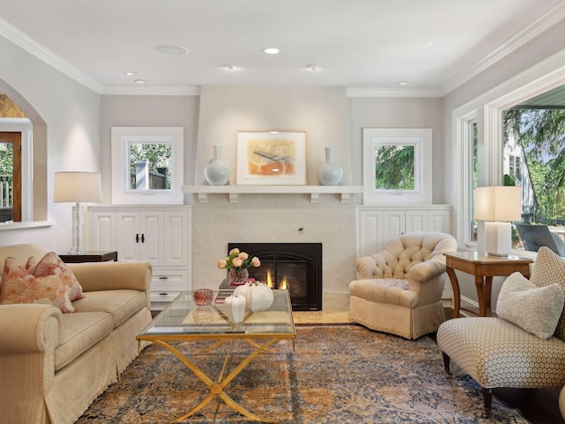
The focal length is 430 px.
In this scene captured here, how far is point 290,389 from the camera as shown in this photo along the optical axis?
2697mm

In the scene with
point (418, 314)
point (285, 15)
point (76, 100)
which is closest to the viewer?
point (285, 15)

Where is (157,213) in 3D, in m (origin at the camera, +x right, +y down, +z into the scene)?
(-1.45, 0.02, 4.98)

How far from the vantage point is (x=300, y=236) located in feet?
16.3

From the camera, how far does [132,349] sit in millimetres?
3228

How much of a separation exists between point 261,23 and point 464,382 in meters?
2.96

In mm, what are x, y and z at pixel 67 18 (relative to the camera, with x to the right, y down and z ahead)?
(-1599, -1439, 3213)

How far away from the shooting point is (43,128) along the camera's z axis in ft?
13.1

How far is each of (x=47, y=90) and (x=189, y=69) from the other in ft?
4.36

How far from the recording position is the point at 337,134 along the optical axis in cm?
503

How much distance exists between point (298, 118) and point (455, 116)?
181cm

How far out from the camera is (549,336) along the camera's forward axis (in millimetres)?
2365

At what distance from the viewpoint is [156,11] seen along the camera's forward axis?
3.09 metres

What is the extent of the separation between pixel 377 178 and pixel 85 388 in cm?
387

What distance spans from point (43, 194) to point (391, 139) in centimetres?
383

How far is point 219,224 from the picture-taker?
498cm

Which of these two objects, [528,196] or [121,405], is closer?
[121,405]

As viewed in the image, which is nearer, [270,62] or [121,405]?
[121,405]

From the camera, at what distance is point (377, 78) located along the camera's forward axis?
15.5ft

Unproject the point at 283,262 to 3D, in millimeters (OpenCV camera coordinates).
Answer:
(14, 594, 4998)

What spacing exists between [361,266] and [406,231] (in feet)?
3.30

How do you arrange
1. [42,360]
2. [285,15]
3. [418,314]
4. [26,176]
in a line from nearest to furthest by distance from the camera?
[42,360], [285,15], [418,314], [26,176]
